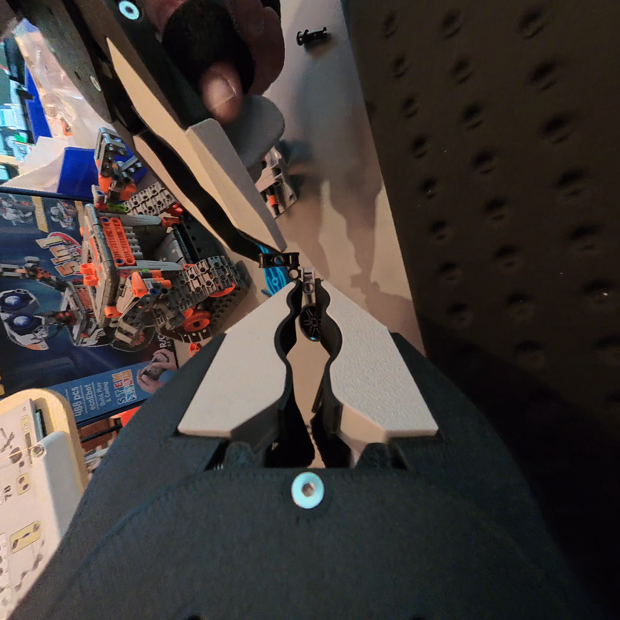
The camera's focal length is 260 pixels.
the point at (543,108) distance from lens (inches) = 4
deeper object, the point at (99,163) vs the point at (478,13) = point at (99,163)
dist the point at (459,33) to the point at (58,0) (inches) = 6
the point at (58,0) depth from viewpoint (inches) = 4
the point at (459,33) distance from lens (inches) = 5
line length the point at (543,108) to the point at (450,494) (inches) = 6
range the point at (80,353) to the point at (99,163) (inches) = 11
